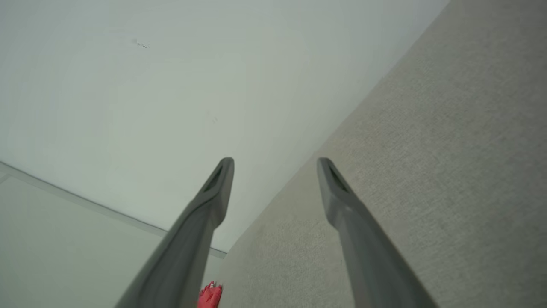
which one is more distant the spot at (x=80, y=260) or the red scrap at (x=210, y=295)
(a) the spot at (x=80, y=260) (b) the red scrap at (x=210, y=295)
a
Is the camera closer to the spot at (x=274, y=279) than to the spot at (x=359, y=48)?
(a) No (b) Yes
b
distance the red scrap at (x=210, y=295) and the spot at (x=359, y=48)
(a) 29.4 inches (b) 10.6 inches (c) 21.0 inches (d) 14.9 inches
a
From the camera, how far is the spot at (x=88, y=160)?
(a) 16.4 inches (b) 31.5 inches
b
